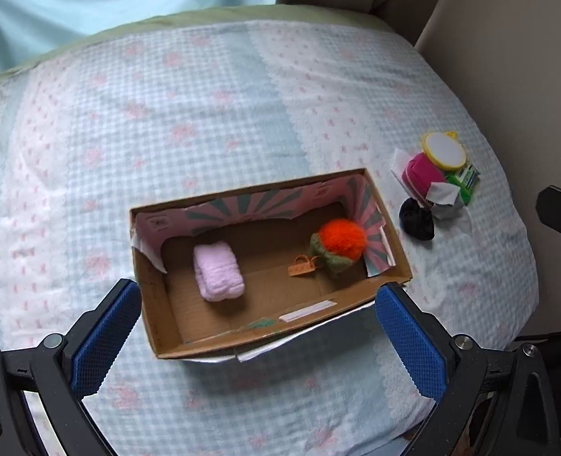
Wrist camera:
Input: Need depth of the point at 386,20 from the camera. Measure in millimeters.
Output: 749 millimeters
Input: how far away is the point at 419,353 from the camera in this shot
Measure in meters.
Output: 0.08 meters
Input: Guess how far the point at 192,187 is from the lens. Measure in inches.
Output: 16 inches
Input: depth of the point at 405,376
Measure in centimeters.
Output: 38 centimeters
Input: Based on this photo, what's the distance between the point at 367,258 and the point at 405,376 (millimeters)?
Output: 213 millimeters
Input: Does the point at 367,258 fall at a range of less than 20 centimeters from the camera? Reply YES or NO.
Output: NO
